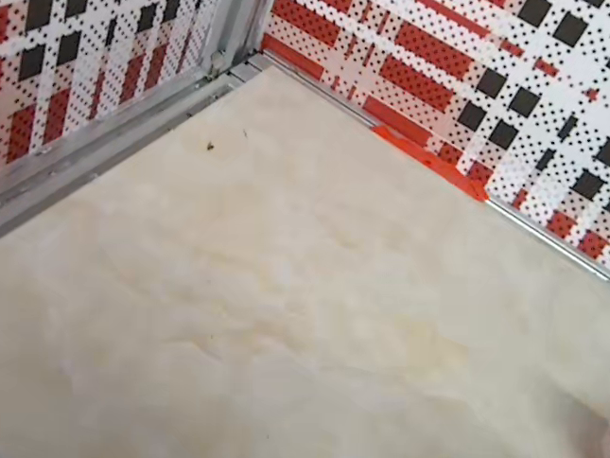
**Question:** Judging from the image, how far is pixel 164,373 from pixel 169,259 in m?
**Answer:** approximately 0.067m

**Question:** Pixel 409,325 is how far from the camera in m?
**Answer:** approximately 0.398m

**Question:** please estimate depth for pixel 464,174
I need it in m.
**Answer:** approximately 0.581m

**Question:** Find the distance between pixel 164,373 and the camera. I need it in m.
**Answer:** approximately 0.316m

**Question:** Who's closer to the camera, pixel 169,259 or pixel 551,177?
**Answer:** pixel 169,259

